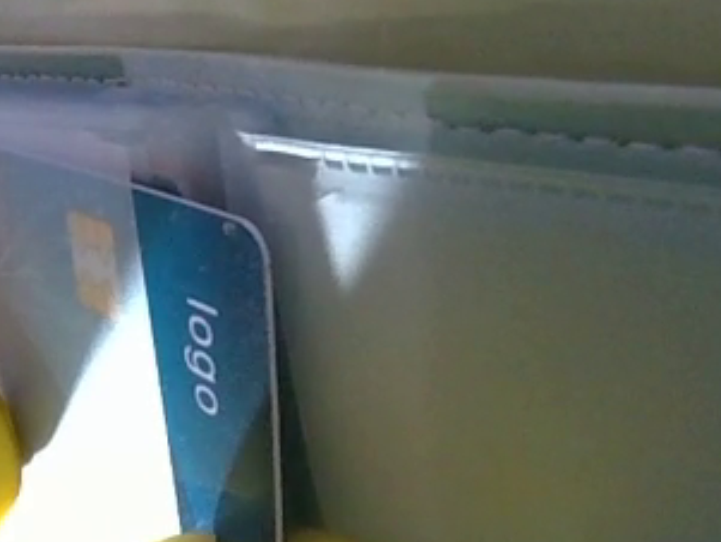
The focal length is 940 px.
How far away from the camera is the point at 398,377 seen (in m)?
0.079

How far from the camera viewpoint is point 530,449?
74mm

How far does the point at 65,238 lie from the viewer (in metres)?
0.097

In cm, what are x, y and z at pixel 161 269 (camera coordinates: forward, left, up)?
(8.7, 1.9, 0.0)

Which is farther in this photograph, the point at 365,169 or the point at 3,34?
the point at 3,34

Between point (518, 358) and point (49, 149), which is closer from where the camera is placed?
point (518, 358)

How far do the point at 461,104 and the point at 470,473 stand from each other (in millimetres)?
30

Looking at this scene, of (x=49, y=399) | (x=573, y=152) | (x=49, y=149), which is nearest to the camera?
(x=573, y=152)

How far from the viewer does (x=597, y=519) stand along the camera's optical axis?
7.3 centimetres

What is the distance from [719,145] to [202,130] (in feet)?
0.138

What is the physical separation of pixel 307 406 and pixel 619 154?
37mm

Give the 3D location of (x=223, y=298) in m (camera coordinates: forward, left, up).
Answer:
(0.082, 0.012, -0.002)

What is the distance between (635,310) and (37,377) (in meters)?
0.077

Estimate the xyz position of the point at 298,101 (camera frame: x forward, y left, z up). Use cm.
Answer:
(7.8, 0.5, 1.4)

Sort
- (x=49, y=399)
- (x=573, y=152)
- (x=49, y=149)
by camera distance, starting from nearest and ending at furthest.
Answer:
(x=573, y=152) < (x=49, y=149) < (x=49, y=399)

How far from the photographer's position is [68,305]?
0.102 m

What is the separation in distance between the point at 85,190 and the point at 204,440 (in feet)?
0.090

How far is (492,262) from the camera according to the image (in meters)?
0.071

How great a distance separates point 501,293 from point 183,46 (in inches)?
1.66

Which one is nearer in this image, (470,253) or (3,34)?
(470,253)

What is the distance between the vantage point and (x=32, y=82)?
0.339 feet

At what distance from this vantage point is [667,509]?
0.227 feet

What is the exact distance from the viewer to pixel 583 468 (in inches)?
2.83
